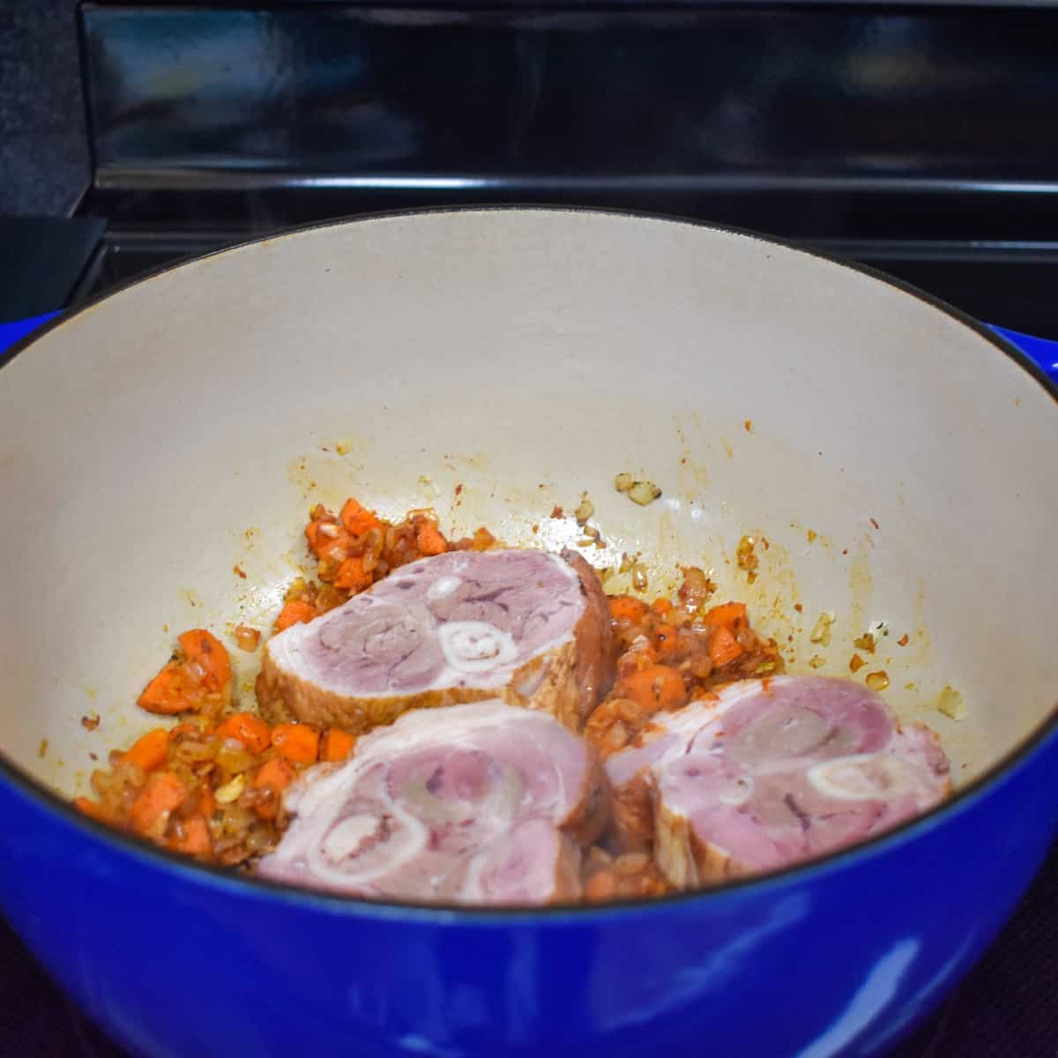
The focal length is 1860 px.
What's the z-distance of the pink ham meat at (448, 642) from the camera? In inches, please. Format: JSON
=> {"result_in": 19.3}
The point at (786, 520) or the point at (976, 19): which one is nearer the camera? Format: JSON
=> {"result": "point at (786, 520)"}
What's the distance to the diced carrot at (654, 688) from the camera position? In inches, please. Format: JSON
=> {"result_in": 19.5}
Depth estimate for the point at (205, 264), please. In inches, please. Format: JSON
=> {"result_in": 19.4}
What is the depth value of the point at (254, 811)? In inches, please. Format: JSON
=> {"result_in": 18.1}
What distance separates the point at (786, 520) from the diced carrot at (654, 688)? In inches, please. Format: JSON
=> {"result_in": 2.7}
